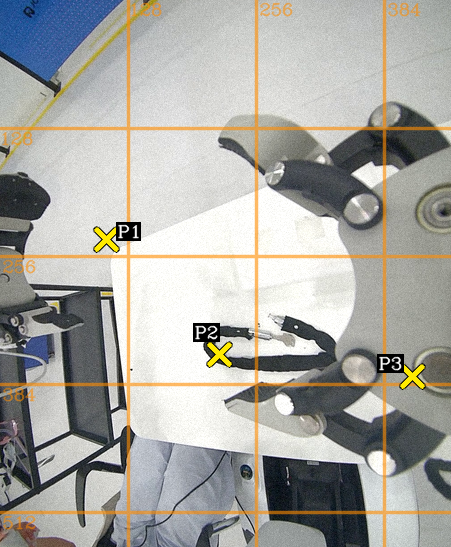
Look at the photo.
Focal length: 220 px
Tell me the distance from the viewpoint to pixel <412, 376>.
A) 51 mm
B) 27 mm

A

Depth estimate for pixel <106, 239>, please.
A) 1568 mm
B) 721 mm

A

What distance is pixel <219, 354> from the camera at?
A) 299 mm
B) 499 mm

B

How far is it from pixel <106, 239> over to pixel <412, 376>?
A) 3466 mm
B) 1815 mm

B

